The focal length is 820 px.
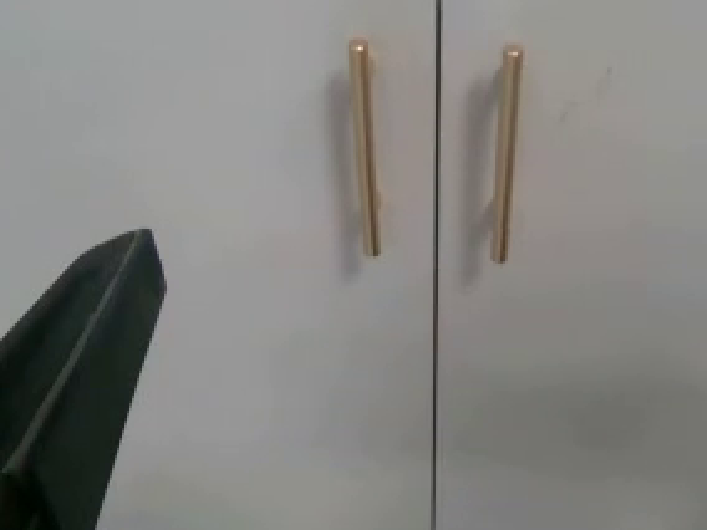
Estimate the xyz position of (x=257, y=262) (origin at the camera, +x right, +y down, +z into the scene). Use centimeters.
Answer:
(-5.6, -0.2, 48.5)

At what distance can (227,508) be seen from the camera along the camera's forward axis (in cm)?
71.7

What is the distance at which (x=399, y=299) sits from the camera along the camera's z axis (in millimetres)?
490

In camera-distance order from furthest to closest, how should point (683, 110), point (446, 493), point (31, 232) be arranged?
1. point (446, 493)
2. point (31, 232)
3. point (683, 110)

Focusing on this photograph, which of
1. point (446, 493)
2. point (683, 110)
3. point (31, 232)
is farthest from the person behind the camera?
point (446, 493)

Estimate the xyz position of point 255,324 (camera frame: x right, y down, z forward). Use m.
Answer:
(-0.062, 0.038, 0.520)

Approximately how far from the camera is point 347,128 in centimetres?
41.6

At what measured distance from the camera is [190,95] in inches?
16.38

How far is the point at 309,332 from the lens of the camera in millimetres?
519

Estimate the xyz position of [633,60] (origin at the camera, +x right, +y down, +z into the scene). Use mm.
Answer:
(129, -94, 372)

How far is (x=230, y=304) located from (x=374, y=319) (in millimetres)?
90

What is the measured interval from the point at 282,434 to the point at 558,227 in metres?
0.28

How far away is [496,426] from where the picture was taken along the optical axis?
564 mm

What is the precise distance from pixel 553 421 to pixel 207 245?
26.0 cm

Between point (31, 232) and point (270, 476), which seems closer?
point (31, 232)

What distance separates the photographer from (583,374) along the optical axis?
0.52 m

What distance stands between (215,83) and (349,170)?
81 millimetres

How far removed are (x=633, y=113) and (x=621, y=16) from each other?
2.02 inches

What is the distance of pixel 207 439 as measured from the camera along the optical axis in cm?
62.7

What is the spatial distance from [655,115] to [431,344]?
0.654 feet

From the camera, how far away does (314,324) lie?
513 millimetres

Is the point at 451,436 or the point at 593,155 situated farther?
the point at 451,436
